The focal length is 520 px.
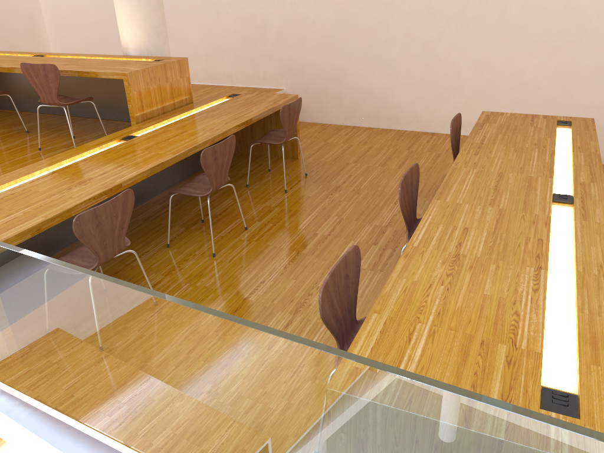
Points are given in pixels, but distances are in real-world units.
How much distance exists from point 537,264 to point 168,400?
1393mm

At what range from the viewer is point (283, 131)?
4.45 metres

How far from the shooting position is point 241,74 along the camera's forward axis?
6320 millimetres

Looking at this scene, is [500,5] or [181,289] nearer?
[181,289]

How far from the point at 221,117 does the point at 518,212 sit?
2490mm

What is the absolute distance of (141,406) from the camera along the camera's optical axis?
1.83m

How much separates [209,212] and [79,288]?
1.56m

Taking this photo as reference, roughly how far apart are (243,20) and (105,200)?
3.22 meters

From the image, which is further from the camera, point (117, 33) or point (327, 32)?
point (117, 33)

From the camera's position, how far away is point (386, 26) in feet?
17.7

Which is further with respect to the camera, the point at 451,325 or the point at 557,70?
the point at 557,70

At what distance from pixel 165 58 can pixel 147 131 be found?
909 mm

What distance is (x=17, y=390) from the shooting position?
2.29 meters

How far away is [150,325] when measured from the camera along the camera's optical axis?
1.60 metres

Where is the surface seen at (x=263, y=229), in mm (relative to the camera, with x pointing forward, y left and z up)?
(3656, 270, -19)

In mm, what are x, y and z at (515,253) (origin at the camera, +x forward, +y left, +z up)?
(2016, -824, -103)

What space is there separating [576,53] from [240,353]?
4.72 meters

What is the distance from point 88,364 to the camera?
189 cm

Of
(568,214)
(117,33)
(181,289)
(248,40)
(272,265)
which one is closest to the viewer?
(568,214)

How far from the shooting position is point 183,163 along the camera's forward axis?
14.9 ft

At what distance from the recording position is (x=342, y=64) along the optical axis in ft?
18.9

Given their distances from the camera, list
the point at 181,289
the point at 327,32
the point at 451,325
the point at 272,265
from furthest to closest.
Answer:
the point at 327,32 > the point at 272,265 > the point at 181,289 > the point at 451,325

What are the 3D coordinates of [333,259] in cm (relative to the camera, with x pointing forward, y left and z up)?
(324, -20, -20)
